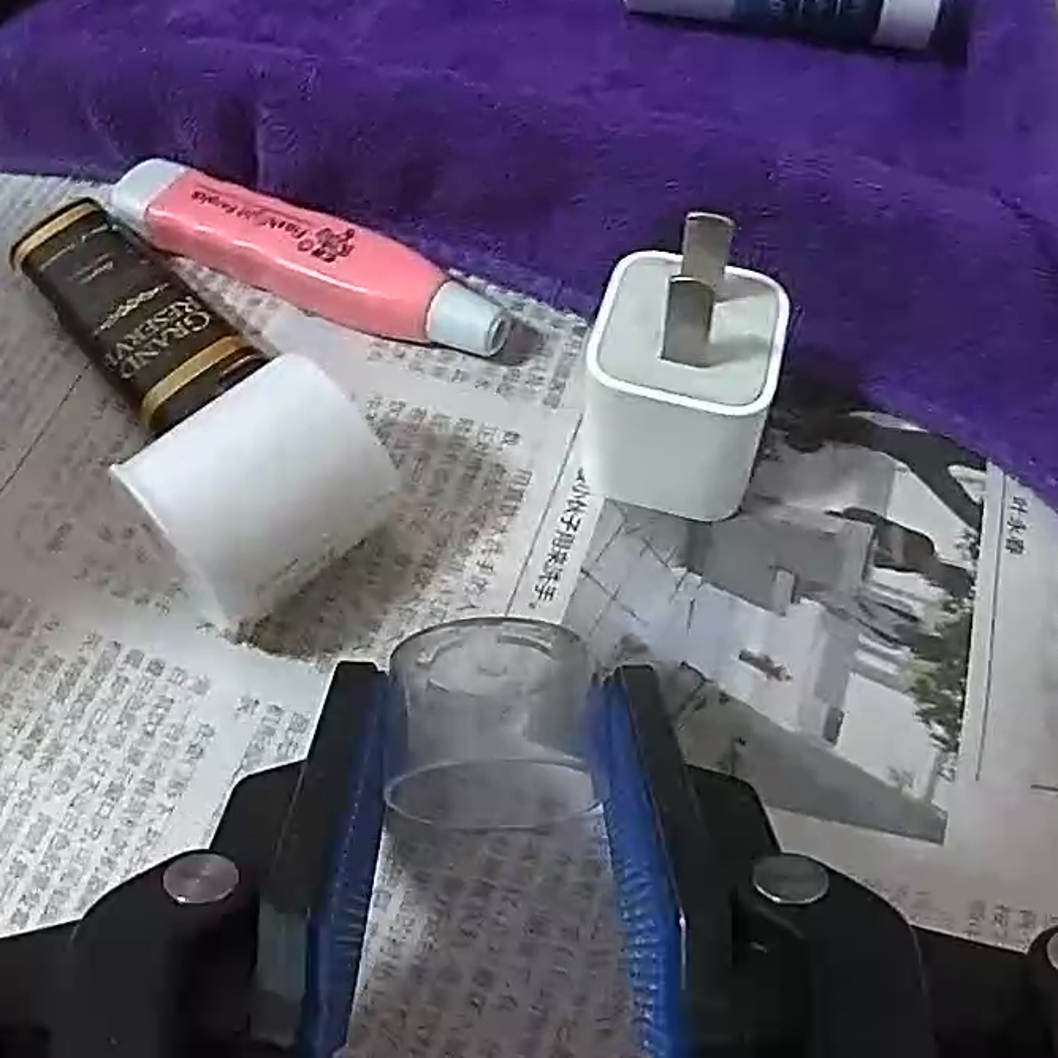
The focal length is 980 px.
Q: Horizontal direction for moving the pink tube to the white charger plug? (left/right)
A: right
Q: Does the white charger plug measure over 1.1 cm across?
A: yes
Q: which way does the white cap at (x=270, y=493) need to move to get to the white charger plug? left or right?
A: right
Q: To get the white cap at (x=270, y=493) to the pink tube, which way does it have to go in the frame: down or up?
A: up
